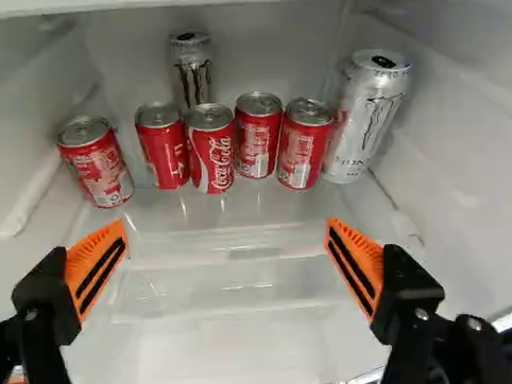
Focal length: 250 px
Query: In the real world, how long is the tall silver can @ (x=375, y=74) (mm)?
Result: about 148 mm
